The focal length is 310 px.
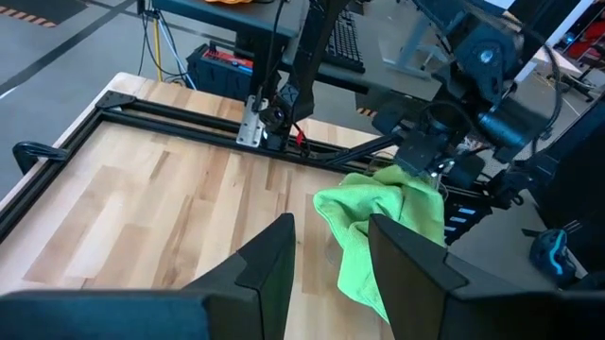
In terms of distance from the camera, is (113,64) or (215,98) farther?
(113,64)

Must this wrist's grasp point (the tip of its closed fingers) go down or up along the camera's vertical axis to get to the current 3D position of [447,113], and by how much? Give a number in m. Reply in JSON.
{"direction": "up", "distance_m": 0.102}

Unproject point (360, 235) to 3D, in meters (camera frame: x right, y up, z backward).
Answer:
(0.086, -0.097, -0.474)

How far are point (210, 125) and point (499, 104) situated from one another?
22.43 inches

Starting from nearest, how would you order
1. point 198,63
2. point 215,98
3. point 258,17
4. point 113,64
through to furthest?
point 215,98 < point 258,17 < point 198,63 < point 113,64

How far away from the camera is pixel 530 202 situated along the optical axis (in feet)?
7.738

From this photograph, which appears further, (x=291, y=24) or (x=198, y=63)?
(x=198, y=63)

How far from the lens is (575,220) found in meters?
2.056

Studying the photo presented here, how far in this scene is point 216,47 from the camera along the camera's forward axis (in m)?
1.808

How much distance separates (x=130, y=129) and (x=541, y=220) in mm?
2671

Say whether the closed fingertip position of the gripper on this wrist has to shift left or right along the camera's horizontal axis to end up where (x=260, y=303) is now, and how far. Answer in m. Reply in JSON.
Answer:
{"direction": "left", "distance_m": 0.019}

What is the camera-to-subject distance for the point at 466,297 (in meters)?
0.054

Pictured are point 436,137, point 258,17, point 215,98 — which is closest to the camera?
point 436,137

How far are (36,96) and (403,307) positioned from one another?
2.384m

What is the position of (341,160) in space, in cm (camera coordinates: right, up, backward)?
(8.5, 3.1, -72.0)

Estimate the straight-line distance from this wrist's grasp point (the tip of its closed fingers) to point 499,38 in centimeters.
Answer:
36.2

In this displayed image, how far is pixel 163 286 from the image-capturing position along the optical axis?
18.07 inches

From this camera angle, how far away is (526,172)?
72.1cm

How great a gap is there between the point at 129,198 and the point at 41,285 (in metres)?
0.171

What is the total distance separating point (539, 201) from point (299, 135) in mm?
2475

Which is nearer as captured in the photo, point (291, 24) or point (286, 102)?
point (286, 102)

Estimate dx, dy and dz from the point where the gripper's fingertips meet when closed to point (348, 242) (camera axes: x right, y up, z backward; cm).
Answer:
(5.6, -8.8, -36.4)

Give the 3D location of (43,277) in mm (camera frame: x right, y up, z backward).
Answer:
(-366, -145, -423)

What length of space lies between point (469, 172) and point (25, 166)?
745mm

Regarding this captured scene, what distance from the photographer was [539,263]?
1875mm

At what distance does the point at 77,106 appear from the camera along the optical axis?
5.946 feet

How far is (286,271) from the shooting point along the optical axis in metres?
0.086
